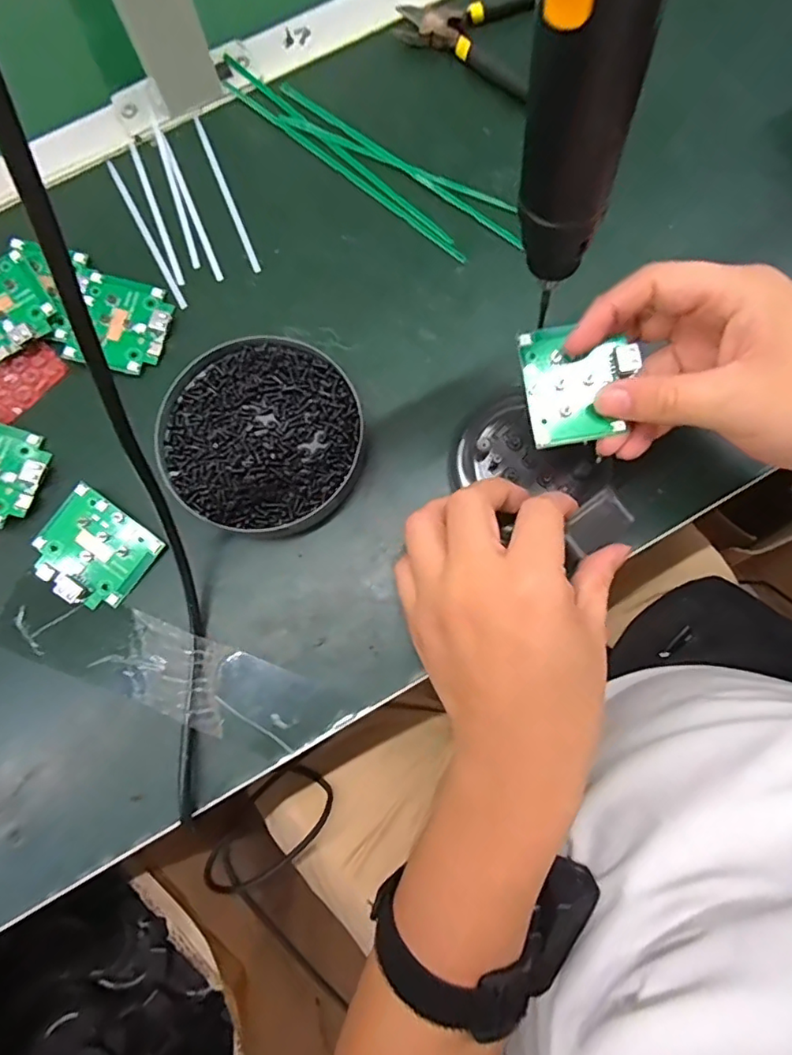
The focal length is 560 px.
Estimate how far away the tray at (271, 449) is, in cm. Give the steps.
Opposite edges: (154, 436), (363, 436)
Physical size: about 11.9 cm
Apparent size = 363 - 154 = 209 px
Distance from the camera = focal length * physical size / apparent size = 560 * 11.9 / 209 = 31.9 cm
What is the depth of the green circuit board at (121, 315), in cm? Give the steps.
Opposite edges: (56, 325), (162, 354)
Physical size: about 6.7 cm
Apparent size = sqrt((162 - 56)^2 + (354 - 325)^2) = 110 px
Distance from the camera = focal length * physical size / apparent size = 560 * 6.7 / 110 = 34.1 cm
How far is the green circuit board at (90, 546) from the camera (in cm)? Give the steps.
Opposite edges: (49, 519), (134, 587)
Physical size: about 6.1 cm
Apparent size = sqrt((134 - 49)^2 + (587 - 519)^2) = 109 px
Distance from the camera = focal length * physical size / apparent size = 560 * 6.1 / 109 = 31.3 cm
